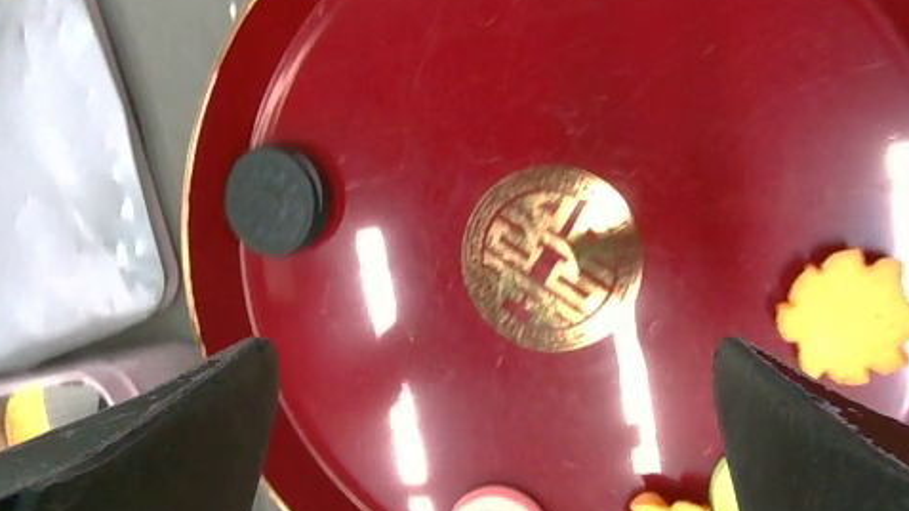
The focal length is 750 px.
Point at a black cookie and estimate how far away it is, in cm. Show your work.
Pixel: (275, 199)
Endpoints: (278, 145), (278, 258)
Span in the image = 258 - 145 = 113 px
True span ≈ 4.6 cm
Distance = focal length × true span / span in the image = 750 × 4.6 / 113 = 30.5 cm
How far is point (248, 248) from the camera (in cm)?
32.1
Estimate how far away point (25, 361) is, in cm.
37.9
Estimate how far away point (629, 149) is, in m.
0.27
